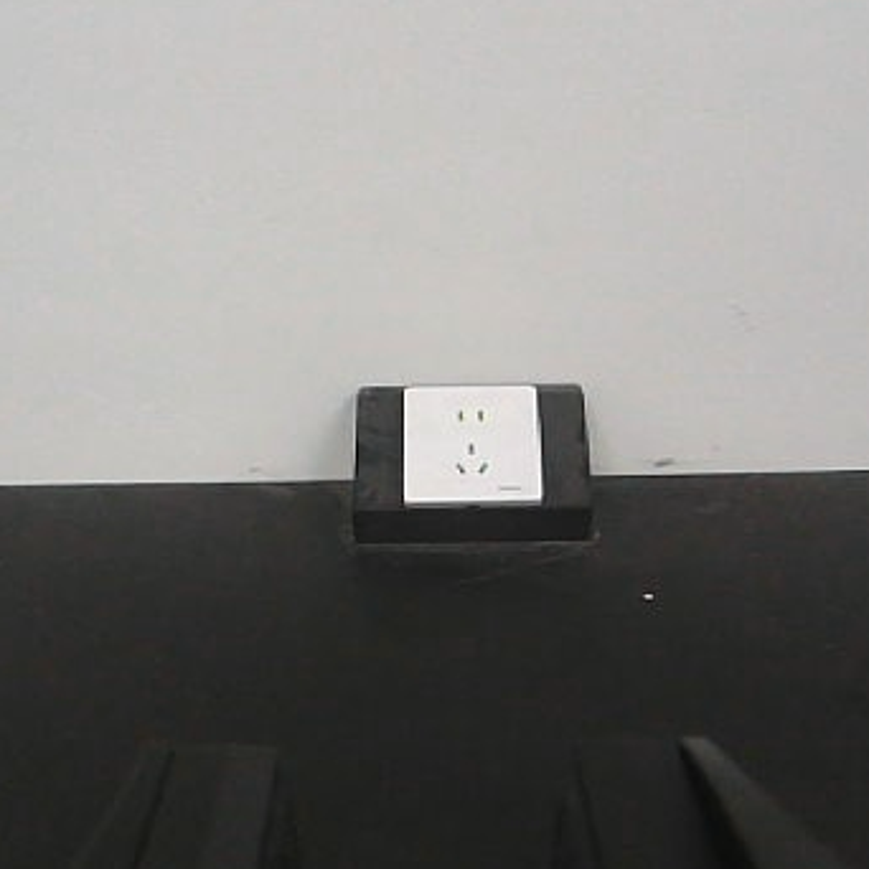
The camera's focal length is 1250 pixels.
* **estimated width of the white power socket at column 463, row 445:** 8.2 cm
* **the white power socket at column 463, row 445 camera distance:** 76.3 cm
